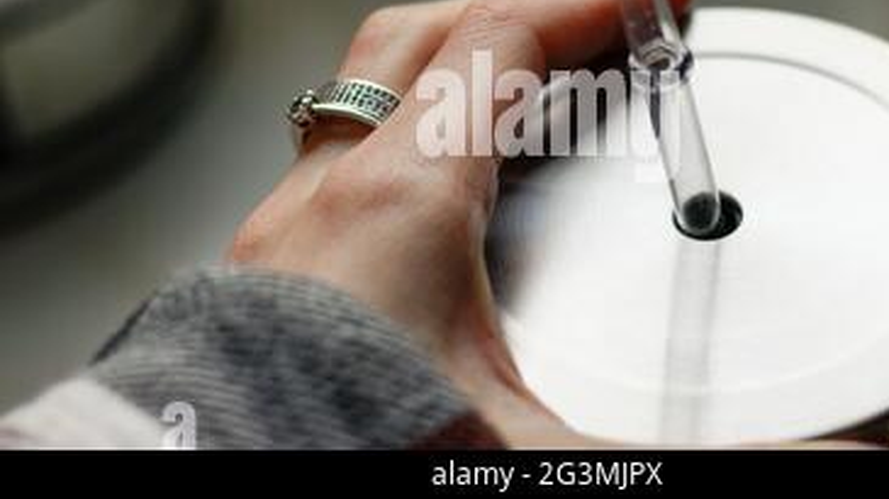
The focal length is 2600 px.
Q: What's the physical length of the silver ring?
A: 2.1 cm.
